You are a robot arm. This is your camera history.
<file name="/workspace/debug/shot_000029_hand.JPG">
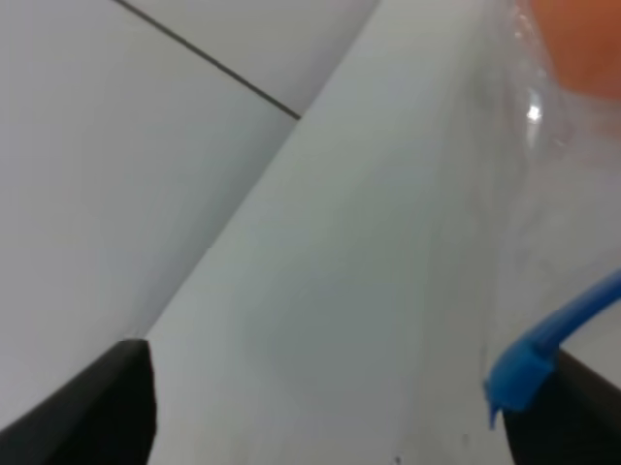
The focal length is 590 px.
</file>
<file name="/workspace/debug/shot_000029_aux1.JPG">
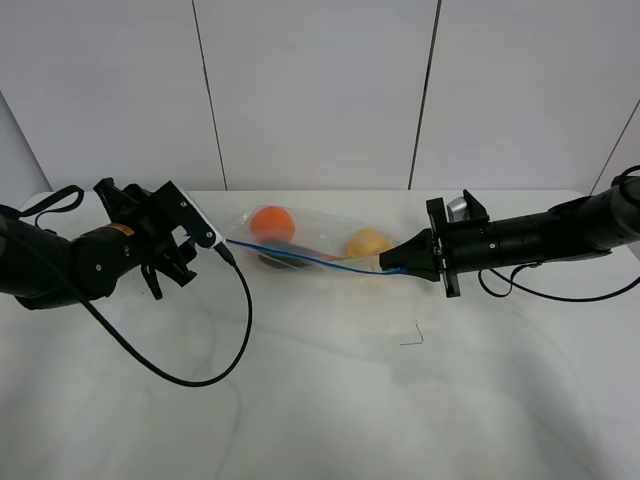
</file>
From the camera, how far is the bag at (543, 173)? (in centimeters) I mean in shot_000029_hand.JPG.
Depth: 22.8 cm.
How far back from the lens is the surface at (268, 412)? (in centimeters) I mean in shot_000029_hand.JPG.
The depth is 29.3 cm.
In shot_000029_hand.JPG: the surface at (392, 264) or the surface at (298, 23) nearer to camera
The surface at (392, 264) is closer.
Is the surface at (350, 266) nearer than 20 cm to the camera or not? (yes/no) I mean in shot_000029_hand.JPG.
no
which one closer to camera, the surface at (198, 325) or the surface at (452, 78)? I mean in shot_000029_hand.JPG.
The surface at (452, 78) is in front.
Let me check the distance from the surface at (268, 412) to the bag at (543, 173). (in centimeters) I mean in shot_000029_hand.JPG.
Around 17.0 cm, point to point.
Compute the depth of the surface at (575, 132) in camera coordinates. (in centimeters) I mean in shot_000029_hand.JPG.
Somewhere near 22.2 cm.
